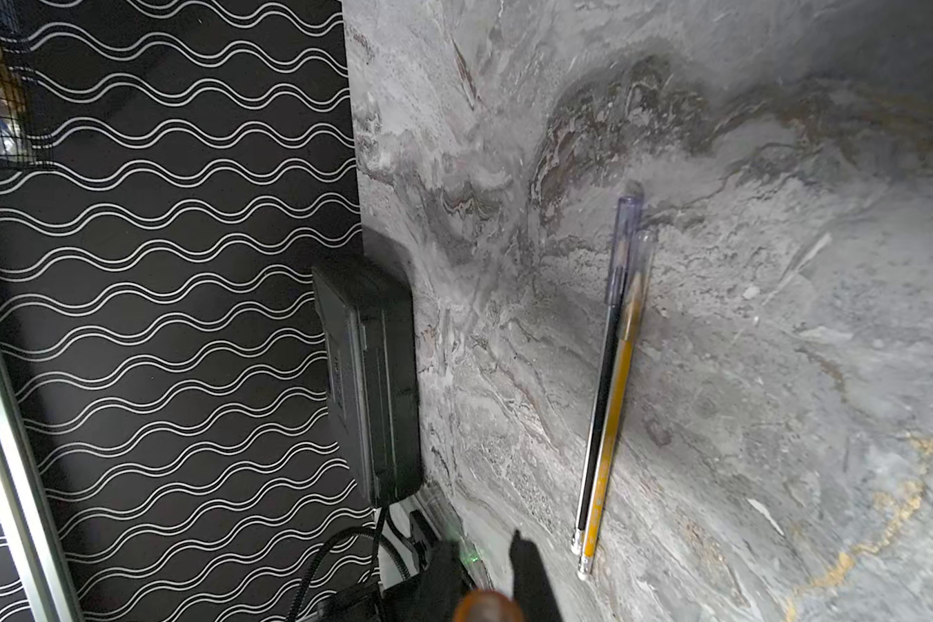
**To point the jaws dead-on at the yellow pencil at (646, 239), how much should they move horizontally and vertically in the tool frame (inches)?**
Right by 2.5 inches / up by 0.8 inches

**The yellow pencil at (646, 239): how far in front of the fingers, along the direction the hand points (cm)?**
About 13.3 centimetres

